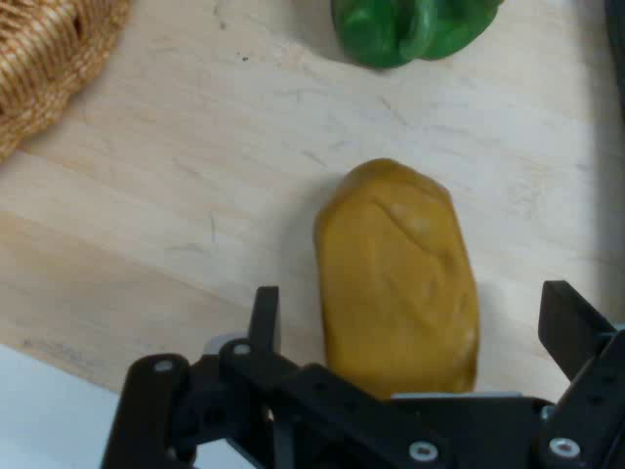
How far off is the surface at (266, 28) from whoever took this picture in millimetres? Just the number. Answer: 257
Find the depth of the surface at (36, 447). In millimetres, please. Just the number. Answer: 209
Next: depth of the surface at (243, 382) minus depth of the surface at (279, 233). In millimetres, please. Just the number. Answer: -106
